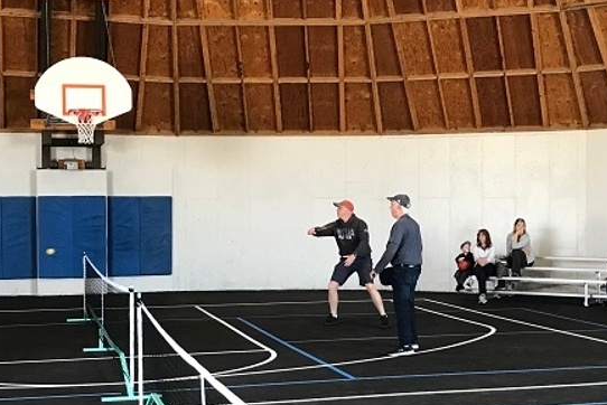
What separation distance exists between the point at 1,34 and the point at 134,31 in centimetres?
283

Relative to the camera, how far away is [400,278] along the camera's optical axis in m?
14.8

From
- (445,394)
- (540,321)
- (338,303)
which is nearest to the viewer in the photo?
(445,394)

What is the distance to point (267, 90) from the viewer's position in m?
25.4

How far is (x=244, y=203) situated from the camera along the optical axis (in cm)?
2581

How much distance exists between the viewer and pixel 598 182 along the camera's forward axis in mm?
23860

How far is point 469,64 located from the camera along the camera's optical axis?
23.9 metres

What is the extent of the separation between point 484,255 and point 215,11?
317 inches

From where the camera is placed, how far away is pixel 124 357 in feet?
44.6

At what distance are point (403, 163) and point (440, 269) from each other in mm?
2654

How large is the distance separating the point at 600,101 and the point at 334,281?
27.8 feet

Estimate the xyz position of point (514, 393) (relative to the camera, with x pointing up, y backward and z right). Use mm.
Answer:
(-2137, -11786, 2361)

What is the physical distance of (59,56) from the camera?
24.2m

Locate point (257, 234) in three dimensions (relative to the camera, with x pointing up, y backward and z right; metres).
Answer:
(-0.77, -25.86, -1.11)

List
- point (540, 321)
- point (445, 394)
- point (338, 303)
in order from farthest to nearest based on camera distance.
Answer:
1. point (338, 303)
2. point (540, 321)
3. point (445, 394)

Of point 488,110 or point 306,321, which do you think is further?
point 488,110

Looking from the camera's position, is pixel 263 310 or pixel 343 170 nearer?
pixel 263 310

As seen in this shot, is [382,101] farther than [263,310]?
Yes

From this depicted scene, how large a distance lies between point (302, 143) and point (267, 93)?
149 centimetres

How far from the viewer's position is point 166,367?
524 inches

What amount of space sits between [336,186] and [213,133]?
10.5ft

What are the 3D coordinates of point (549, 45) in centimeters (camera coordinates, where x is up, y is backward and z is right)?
(343, -2308, 535)

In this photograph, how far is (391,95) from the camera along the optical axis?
25104 millimetres
